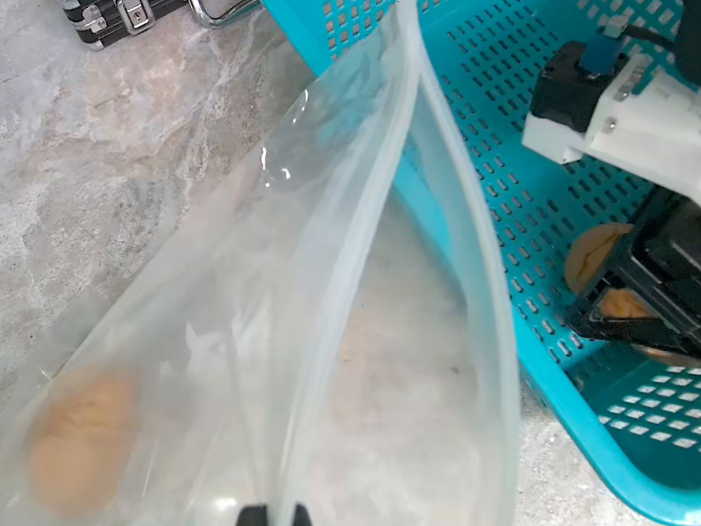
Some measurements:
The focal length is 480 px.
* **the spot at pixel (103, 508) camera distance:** 29.4 cm.
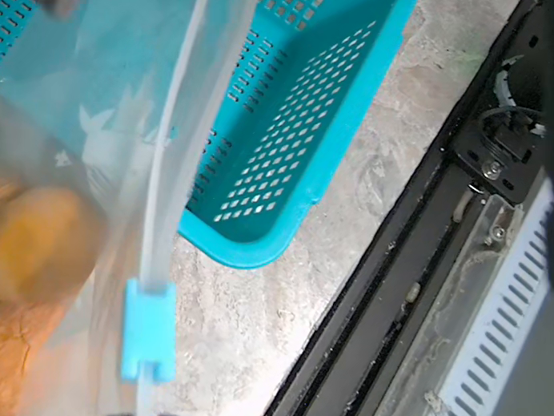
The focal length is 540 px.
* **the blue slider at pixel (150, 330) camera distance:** 8.9 cm.
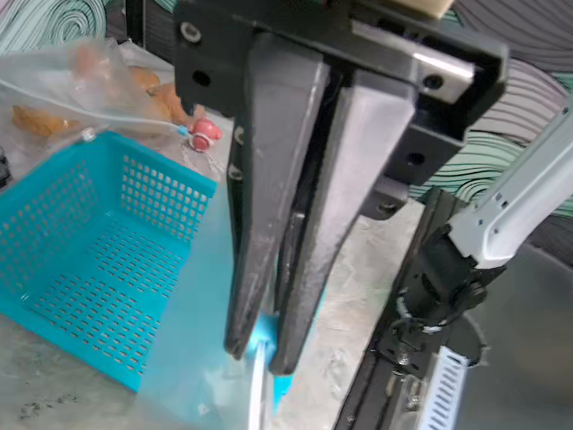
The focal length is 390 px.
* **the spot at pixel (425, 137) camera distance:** 13.8 cm.
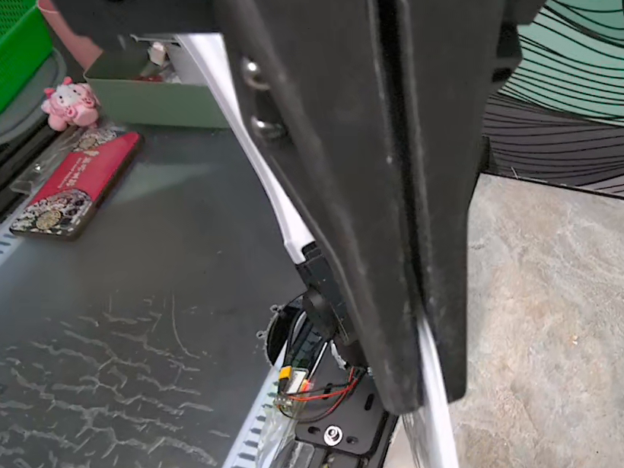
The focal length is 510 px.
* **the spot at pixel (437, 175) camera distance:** 8.6 cm.
